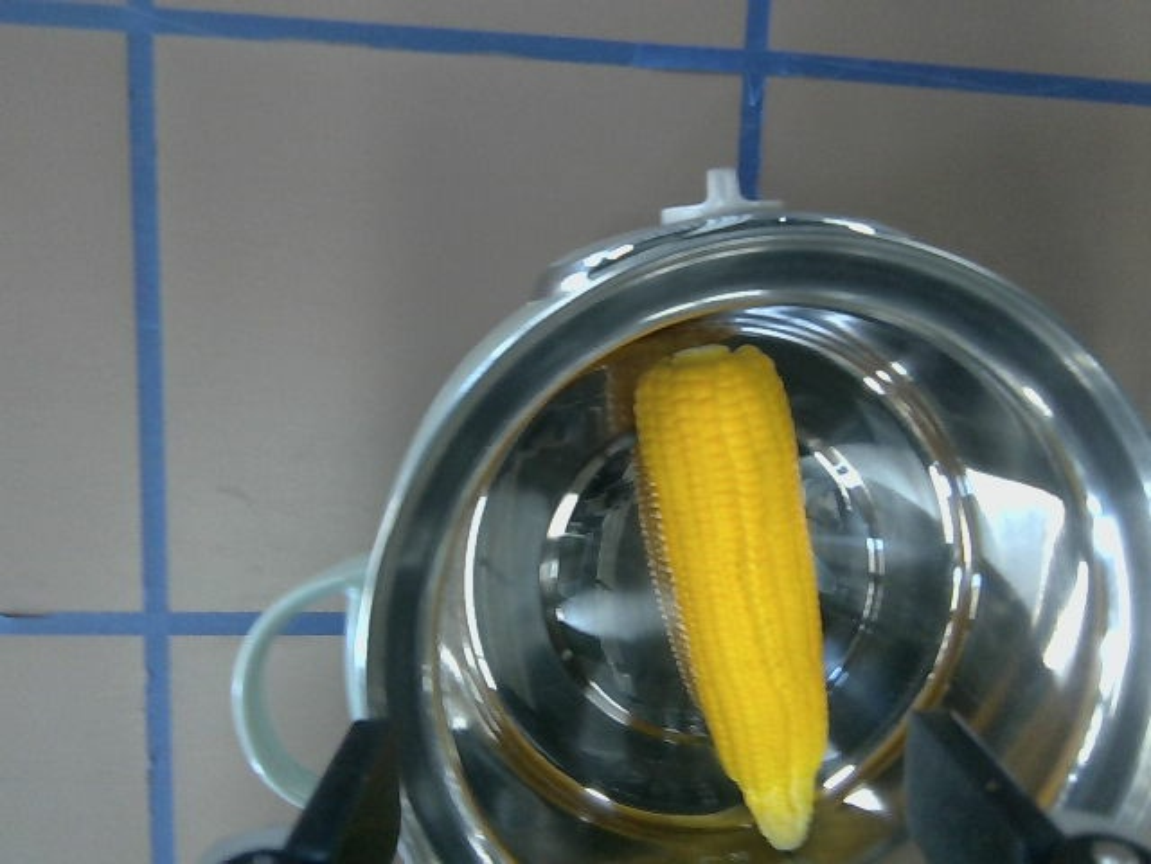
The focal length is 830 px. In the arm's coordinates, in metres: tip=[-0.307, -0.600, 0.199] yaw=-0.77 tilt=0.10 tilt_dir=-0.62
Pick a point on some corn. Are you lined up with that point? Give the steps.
Corn: pixel (722, 494)
Spot straight below the gripper: (574, 549)
Offset right in the image ≈ 0.041 m
Offset up in the image ≈ 0.030 m
Image right, in the arm's axes = (cos(yaw), sin(yaw)) = (cos(-0.77), sin(-0.77)) = (0.718, -0.696)
Image up, in the arm's axes = (-sin(yaw), cos(yaw)) = (0.696, 0.718)
Move = offset right × image right + offset up × image up = 0.041 × (0.718, -0.696) + 0.030 × (0.696, 0.718) = (0.050, -0.007) m
New position = tip + move = (-0.307, -0.600) + (0.050, -0.007) = (-0.257, -0.607) m
Length of the move = √(0.050² + (-0.007)²) = 0.050 m
Lined up (within 0.02 m)? 0.050 ≥ 0.02, so no
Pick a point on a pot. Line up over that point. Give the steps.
Pot: pixel (977, 458)
Spot straight below the gripper: (574, 549)
Offset right in the image ≈ 0.129 m
Offset up in the image ≈ 0.038 m
Image right, in the arm's axes = (cos(yaw), sin(yaw)) = (cos(-0.77), sin(-0.77)) = (0.718, -0.696)
Image up, in the arm's axes = (-sin(yaw), cos(yaw)) = (0.696, 0.718)
Move = offset right × image right + offset up × image up = 0.129 × (0.718, -0.696) + 0.038 × (0.696, 0.718) = (0.119, -0.062) m
New position = tip + move = (-0.307, -0.600) + (0.119, -0.062) = (-0.188, -0.662) m
Length of the move = √(0.119² + (-0.062)²) = 0.134 m
Lined up already (within 0.02 m)? 0.134 ≥ 0.02, so no
